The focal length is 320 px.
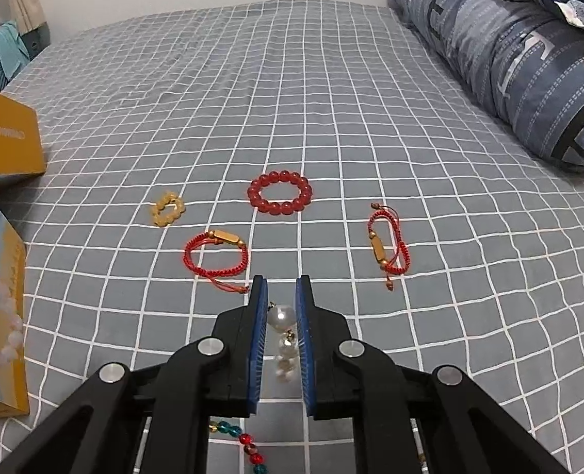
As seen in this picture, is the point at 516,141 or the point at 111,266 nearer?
the point at 111,266

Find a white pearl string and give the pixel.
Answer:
(284, 339)

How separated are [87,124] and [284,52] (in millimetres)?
497

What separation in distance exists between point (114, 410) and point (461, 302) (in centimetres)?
29.8

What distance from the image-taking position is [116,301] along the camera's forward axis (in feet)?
0.90

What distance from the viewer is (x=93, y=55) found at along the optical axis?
75.4 cm

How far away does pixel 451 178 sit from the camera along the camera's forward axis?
38.2 cm

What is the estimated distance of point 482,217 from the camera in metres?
0.33

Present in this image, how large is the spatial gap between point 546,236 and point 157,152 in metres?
0.55

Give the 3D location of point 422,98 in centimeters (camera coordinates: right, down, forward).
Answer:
(26.4, -27.3, 55.5)

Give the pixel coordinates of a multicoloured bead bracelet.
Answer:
[248,466]

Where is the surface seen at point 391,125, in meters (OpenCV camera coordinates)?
(0.164, -0.180, 0.480)

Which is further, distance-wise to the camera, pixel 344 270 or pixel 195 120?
pixel 195 120

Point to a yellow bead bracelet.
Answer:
(168,209)

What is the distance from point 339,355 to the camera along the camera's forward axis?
75 millimetres

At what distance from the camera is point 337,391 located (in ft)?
0.22

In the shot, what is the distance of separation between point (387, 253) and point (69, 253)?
1.167 ft

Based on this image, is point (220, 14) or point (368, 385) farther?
point (220, 14)

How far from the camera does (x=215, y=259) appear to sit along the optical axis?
1.016 feet

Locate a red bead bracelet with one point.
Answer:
(280, 192)

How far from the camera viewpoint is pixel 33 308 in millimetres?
260
